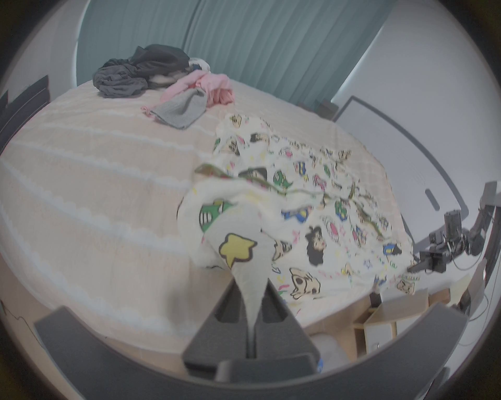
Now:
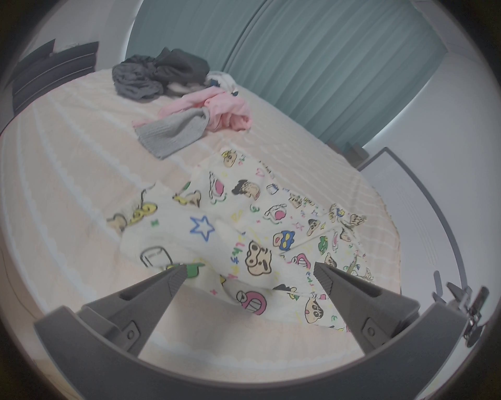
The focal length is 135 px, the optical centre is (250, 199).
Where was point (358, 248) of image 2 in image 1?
[352, 176]
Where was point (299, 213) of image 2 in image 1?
[300, 153]
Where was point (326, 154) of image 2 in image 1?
[300, 113]
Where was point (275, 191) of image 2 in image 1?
[278, 139]
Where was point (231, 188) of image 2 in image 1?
[248, 139]
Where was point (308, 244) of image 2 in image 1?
[317, 170]
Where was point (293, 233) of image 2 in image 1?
[304, 163]
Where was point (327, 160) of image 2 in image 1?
[303, 117]
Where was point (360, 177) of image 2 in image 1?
[335, 126]
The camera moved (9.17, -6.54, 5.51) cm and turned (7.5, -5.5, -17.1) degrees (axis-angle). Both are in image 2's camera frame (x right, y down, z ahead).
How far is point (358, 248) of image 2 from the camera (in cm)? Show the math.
In image 1: (352, 176)
Lens distortion: too large to triangulate
Depth by eye ≈ 34.0 cm
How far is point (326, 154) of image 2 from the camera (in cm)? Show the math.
In image 1: (300, 113)
Lens distortion: too large to triangulate
Depth by eye ≈ 85.2 cm
